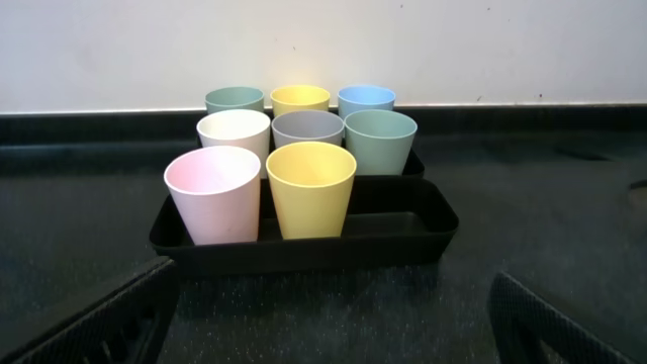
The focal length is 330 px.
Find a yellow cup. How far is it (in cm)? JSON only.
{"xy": [310, 166], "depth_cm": 31.2}
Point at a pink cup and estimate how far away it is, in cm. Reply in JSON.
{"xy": [212, 180], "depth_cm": 30.1}
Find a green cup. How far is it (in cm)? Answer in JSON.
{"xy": [380, 142], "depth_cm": 33.5}
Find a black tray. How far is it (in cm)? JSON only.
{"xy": [400, 225], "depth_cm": 34.6}
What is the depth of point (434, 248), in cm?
29.0
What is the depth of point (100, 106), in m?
0.48
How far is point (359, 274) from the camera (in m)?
0.29
